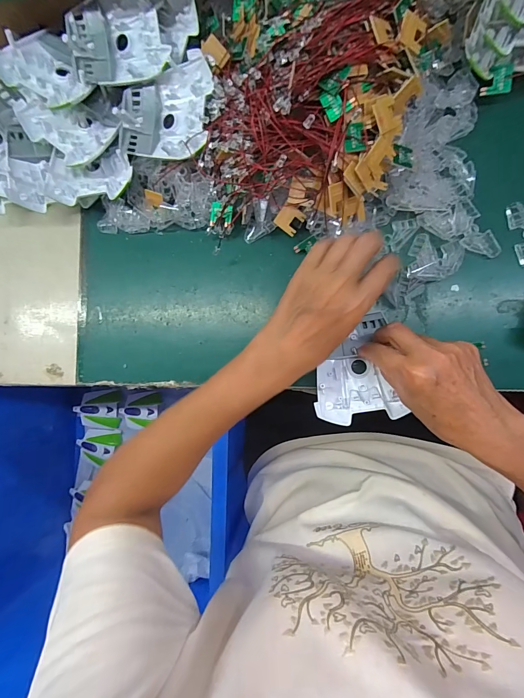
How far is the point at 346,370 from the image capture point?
357 mm

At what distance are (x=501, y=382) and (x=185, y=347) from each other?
34.0cm

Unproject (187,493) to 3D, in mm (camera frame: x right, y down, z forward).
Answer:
(-178, 346, 799)

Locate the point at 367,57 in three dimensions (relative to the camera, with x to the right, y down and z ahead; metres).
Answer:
(0.090, -0.247, 0.284)

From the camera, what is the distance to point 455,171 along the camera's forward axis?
341 millimetres

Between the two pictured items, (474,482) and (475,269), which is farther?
(474,482)

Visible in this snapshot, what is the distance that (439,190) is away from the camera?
32.6 cm

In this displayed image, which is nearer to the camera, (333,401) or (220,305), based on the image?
(333,401)

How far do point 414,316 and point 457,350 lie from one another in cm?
8.7

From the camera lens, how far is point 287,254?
374 millimetres

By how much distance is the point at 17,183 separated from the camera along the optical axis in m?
0.379

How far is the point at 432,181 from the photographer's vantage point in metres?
0.325

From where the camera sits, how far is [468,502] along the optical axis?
380 millimetres

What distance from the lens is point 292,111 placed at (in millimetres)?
290

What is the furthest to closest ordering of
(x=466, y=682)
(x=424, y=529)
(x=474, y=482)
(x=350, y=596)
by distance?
(x=474, y=482) > (x=424, y=529) > (x=350, y=596) > (x=466, y=682)

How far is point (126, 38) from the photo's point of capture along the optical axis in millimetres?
355

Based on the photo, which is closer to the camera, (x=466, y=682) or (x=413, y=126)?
(x=466, y=682)

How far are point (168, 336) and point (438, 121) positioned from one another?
366mm

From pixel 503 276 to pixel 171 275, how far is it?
0.358 m

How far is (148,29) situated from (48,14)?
16.4 cm

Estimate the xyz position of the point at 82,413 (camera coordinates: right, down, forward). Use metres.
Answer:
(-0.426, 0.153, 0.795)

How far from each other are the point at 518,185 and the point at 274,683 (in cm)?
46.2

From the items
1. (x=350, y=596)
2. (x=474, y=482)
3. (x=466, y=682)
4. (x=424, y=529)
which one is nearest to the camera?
(x=466, y=682)
